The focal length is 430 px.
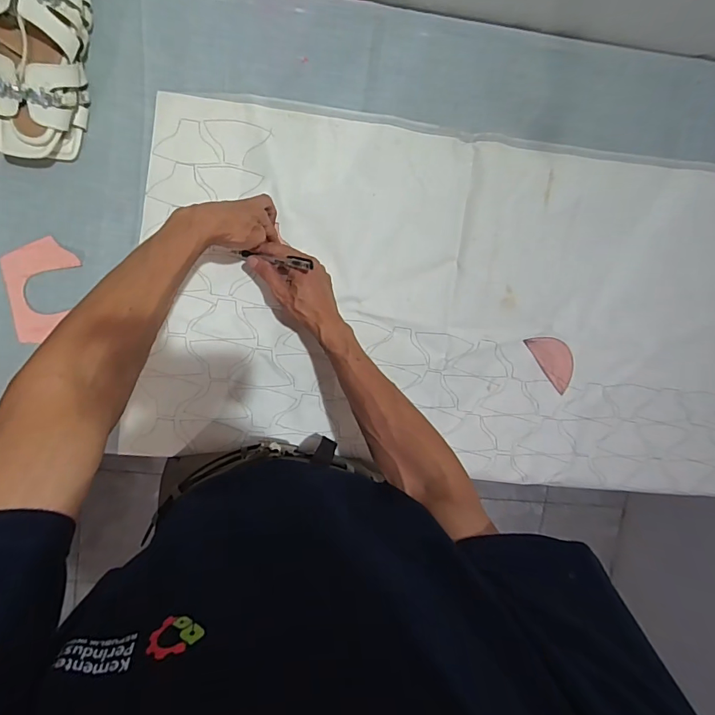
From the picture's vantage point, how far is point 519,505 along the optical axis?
1.63m

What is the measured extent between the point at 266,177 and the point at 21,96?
0.995 ft

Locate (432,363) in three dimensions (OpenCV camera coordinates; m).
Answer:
(0.115, 0.005, 0.679)

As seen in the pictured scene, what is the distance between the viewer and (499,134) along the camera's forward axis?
611 mm

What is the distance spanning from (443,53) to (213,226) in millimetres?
432

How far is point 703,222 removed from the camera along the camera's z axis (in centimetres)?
67.1

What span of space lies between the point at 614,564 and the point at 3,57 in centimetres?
225.9

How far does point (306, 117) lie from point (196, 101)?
0.513ft

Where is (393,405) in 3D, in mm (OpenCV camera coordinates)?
(38, 49, 479)

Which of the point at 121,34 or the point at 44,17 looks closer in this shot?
the point at 44,17

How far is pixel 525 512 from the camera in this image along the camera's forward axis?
5.400 ft

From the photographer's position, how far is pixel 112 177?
1.830 ft

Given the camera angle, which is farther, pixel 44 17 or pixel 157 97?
pixel 157 97

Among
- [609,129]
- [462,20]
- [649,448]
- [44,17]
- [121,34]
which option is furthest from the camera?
[649,448]

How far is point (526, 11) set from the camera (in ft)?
1.89

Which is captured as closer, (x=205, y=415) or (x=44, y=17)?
(x=44, y=17)

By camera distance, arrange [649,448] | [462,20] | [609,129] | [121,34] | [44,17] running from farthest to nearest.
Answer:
[649,448], [609,129], [462,20], [121,34], [44,17]

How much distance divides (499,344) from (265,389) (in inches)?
14.57

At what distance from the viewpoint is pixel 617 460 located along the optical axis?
0.76 meters

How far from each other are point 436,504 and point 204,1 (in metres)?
0.68

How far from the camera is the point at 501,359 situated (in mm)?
692

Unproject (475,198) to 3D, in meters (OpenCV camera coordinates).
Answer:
(0.175, -0.243, 0.635)

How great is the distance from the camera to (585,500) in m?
1.71
